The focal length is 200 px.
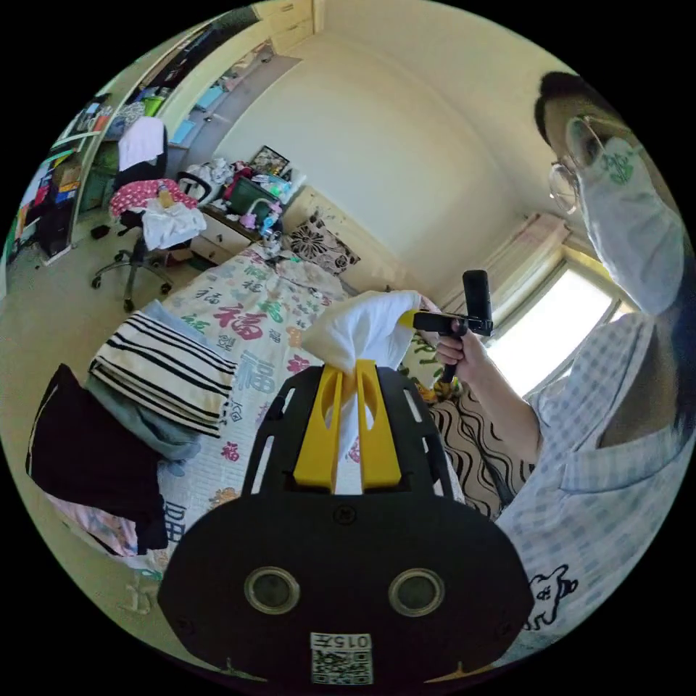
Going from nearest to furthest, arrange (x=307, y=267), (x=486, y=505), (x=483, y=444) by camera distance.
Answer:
(x=486, y=505) → (x=483, y=444) → (x=307, y=267)

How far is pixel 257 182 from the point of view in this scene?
1134mm

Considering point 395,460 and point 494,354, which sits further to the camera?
point 494,354

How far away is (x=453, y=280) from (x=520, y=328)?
0.948 meters

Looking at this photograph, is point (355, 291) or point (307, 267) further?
point (355, 291)

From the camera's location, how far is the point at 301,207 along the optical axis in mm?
1507

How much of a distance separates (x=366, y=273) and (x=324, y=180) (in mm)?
1002

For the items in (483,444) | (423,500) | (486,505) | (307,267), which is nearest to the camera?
(423,500)

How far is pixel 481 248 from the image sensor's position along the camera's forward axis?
6.109 feet

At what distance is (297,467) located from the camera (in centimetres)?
6.3

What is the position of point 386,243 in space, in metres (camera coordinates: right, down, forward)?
(0.348, -1.113, 1.846)

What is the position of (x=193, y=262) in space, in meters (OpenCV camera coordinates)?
(-1.181, -0.694, 1.162)

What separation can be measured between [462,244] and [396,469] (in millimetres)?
2490

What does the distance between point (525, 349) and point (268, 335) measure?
2.024 m

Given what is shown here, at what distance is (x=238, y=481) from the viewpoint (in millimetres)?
372

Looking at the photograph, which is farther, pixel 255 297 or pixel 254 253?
pixel 254 253

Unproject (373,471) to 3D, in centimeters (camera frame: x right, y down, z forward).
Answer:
(0.7, 3.9, 6.2)

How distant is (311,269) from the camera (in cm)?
148.3

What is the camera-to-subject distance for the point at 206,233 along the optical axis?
3.659 ft

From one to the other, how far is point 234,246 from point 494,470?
2.279 metres

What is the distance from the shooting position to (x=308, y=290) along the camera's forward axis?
137.0 cm

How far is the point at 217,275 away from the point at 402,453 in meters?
1.050

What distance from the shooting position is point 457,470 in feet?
3.288
